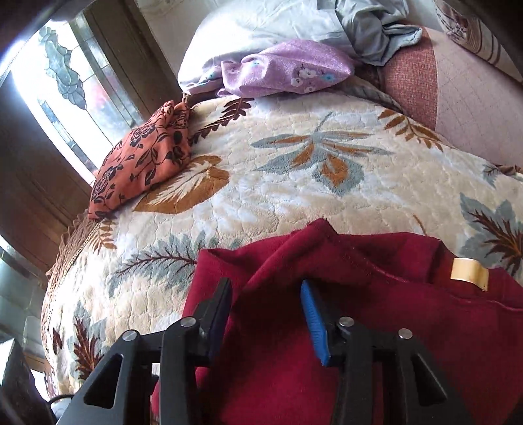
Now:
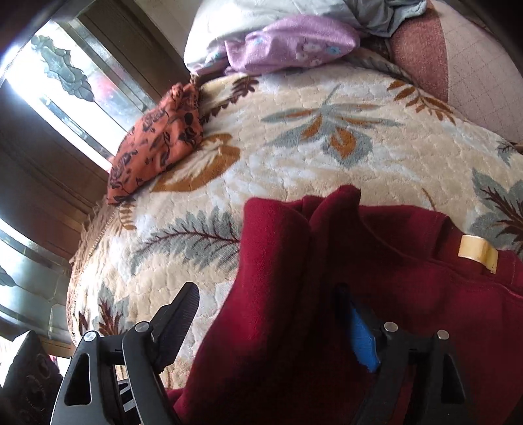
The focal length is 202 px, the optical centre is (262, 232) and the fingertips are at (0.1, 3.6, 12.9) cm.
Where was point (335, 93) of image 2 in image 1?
[327, 121]
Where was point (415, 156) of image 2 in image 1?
[406, 184]
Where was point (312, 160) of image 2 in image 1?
[304, 187]
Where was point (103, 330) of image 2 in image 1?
[78, 352]
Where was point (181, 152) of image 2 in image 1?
[167, 172]
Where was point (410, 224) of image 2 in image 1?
[403, 250]
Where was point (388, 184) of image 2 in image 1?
[380, 212]
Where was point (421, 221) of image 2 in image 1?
[414, 247]
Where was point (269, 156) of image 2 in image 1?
[259, 181]
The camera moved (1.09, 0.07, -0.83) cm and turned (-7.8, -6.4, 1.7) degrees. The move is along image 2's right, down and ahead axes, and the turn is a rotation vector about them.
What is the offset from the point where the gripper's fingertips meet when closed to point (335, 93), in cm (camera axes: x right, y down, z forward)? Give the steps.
Same point in image 1: (327, 121)
Lens distortion: too large to triangulate
Depth by eye ≈ 21.6 cm
Right of the camera ≈ 10.0 cm
Down from the camera ≈ -19.1 cm
Offset = (right, down, depth) - fingertips = (10.0, -19.1, 21.6) - (0.1, 3.6, 12.9) = (9.9, -22.7, 8.7) cm
If I closed now, would that point be between the fingertips? no
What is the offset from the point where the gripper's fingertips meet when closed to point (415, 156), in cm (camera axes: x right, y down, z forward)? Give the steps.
Same point in image 1: (406, 184)
Lens distortion: too large to triangulate
Depth by eye ≈ 15.1 cm
Right of the camera ≈ 15.6 cm
Down from the camera ≈ -7.7 cm
Offset = (right, down, depth) - fingertips = (15.6, -7.7, 15.1) - (0.1, 3.6, 12.9) = (15.5, -11.3, 2.2) cm
If I closed now, would that point be between the fingertips? no
